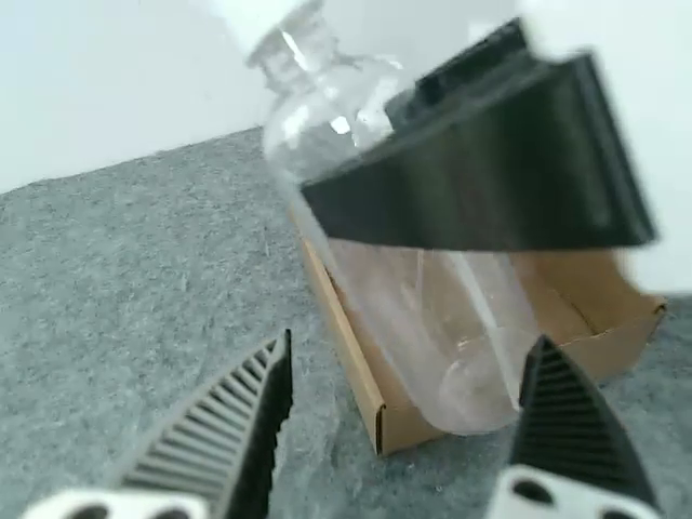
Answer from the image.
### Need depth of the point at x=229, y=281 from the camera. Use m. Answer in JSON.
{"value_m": 0.310}

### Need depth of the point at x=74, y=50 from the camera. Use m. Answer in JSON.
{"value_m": 0.395}

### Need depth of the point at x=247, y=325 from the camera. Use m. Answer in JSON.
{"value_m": 0.287}

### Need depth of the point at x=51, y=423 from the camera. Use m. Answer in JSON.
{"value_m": 0.261}

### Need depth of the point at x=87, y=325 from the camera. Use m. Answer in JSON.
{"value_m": 0.300}

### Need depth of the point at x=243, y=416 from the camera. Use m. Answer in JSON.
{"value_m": 0.093}

